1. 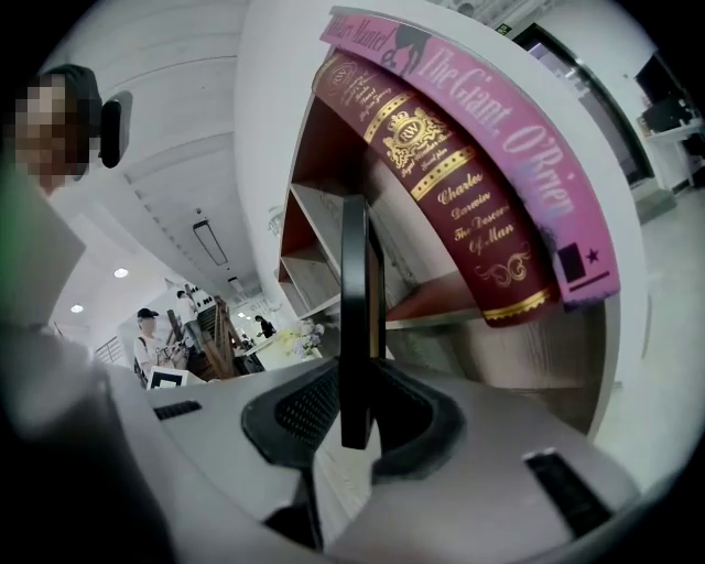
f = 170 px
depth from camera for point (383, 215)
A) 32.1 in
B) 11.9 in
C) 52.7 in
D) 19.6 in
B

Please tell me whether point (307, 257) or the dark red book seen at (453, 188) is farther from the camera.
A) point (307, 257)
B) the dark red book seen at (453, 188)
A

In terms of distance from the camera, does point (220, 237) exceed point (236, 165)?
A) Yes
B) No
A

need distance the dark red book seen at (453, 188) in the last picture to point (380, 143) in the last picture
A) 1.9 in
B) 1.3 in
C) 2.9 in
A

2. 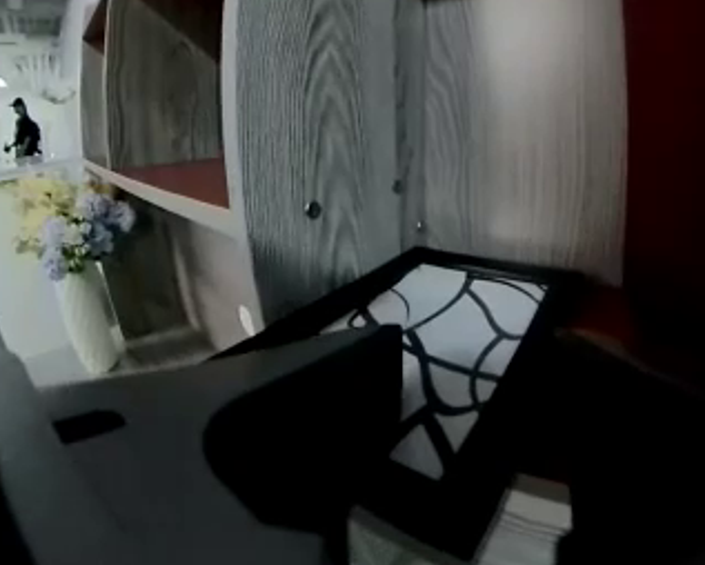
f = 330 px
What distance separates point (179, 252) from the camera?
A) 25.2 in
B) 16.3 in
A

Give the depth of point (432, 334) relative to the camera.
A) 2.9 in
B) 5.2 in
B

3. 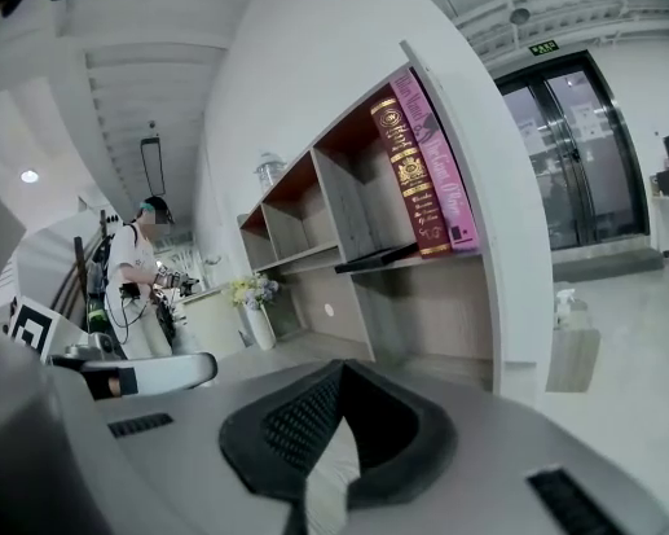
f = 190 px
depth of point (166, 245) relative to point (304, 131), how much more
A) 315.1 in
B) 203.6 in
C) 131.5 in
C

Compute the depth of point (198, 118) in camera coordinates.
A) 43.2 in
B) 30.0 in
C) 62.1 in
C

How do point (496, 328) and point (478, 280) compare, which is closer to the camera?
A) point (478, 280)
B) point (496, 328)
B

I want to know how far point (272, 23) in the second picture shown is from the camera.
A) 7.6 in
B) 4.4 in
B

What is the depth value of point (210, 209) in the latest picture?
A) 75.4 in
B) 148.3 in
A

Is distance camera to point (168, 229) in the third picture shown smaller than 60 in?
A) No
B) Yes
A

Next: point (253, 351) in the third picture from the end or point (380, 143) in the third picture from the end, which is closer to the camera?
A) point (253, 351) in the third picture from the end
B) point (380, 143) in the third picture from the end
B

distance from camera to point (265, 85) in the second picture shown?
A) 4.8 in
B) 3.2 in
A

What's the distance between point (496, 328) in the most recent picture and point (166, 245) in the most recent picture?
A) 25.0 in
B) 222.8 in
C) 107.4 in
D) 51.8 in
B

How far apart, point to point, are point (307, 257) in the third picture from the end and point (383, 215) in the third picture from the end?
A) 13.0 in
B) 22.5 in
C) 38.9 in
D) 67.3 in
A

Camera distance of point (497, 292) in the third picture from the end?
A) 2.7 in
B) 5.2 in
A

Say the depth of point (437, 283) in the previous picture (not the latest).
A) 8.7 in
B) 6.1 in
B

